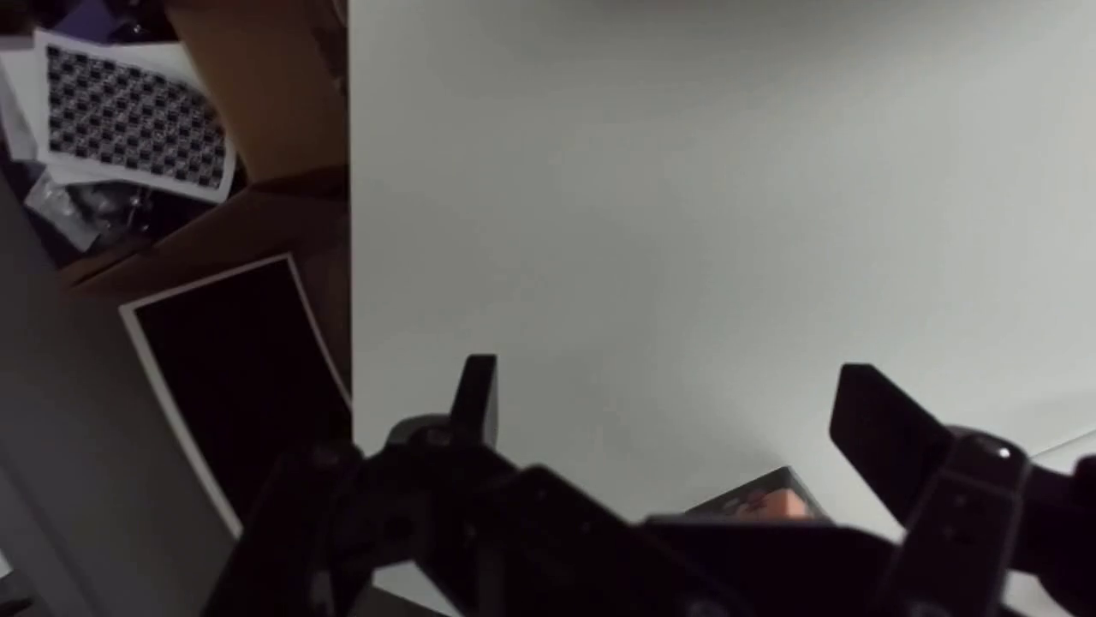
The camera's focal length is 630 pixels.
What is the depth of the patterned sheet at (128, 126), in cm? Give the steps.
Physical size: about 20.4 cm
Endpoints: (115, 178), (144, 65)
Size in the image = sqrt((144 - 115)^2 + (178 - 65)^2) = 117 px
Distance = focal length * physical size / size in the image = 630 * 20.4 / 117 = 109.8 cm
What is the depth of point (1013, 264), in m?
0.481
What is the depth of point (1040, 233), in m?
0.469
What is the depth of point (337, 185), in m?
1.354
